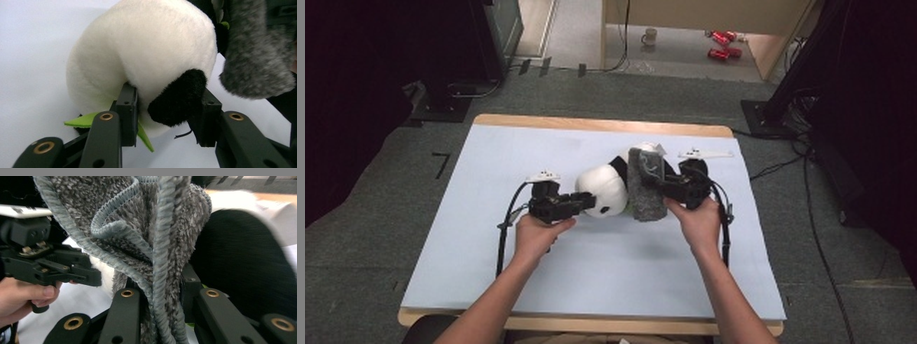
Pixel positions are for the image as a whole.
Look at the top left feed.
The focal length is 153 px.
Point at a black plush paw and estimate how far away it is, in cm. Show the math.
Pixel: (179, 100)
Endpoints: (169, 84), (192, 114)
Span in pixels = √((192 - 169)² + (114 - 84)²) = 38 px
Actual span ≈ 2.1 cm
Distance = focal length · actual span / span in pixels = 153 · 2.1 / 38 = 8.5 cm
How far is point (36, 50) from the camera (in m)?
0.176
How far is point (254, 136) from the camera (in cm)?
5.6
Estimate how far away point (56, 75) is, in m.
0.171
